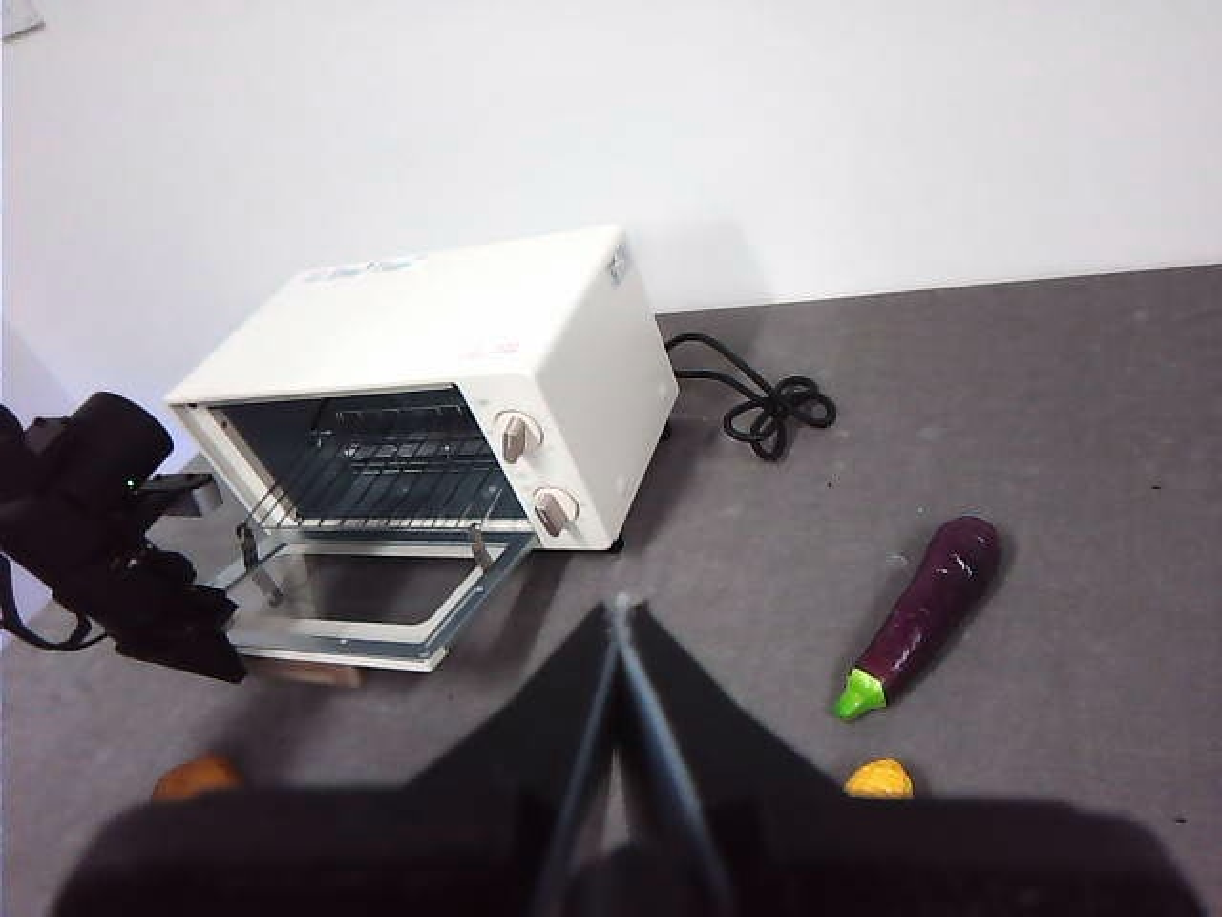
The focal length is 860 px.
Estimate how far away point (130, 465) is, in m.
0.54
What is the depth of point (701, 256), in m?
0.92
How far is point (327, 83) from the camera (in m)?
0.89
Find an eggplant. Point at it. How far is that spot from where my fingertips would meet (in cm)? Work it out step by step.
Where the fingertips would meet: at (625, 622), depth ≈ 13.4 cm
Eggplant: at (961, 558), depth ≈ 54.8 cm
Forward = object depth - fingertip depth = 54.8 - 13.4 = 41.4 cm
Right of the fingertips ≈ 21.3 cm
Down from the fingertips ≈ 3.9 cm
Distance = √(forward² + right² + down²) = √(41.4² + 21.3² + 3.9²) = 46.7 cm
